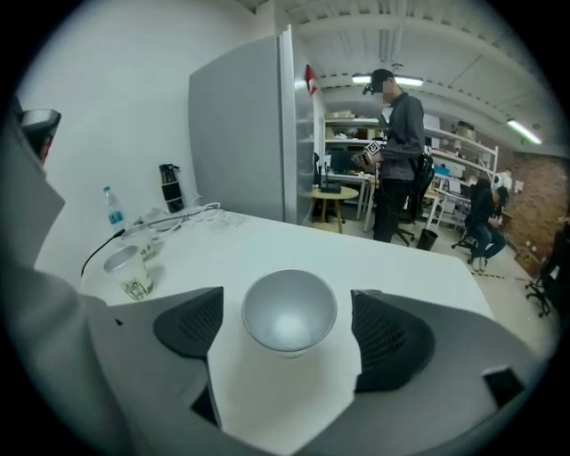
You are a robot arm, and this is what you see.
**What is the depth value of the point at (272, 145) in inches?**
The point at (272, 145) sits about 17.4 inches away.

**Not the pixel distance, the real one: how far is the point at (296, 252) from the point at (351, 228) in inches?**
Estimated: 79.7 inches.

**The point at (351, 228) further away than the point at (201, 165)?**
Yes

